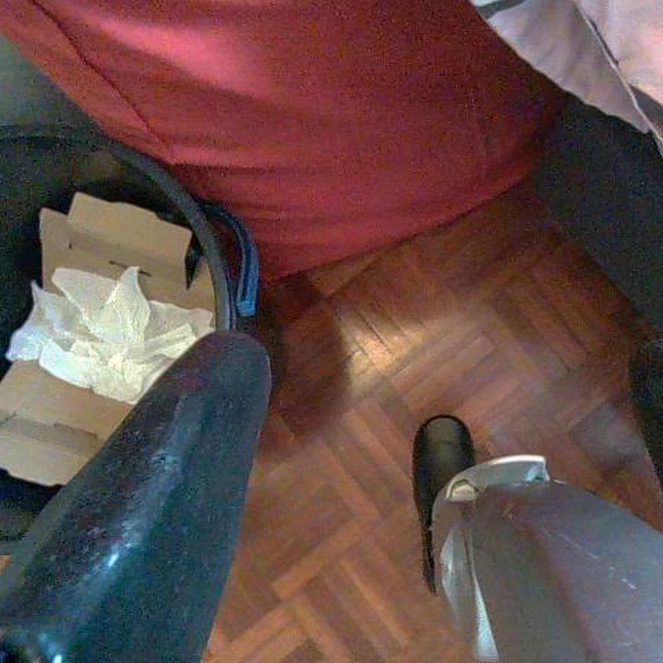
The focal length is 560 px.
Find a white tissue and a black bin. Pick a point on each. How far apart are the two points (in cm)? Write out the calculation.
White tissue: at (107, 339), depth ≈ 51.0 cm
Black bin: at (24, 169), depth ≈ 44.1 cm
Gap in the image plane ≈ 13.8 cm
Depth gap = 51.0 − 44.1 = 6.9 cm
Straight-line distance = √(gap in the image plane² + depth gap²) = √(13.8² + 6.9²) = 15.4 cm
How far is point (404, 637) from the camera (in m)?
0.613
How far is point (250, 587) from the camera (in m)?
0.629
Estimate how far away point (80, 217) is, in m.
0.466
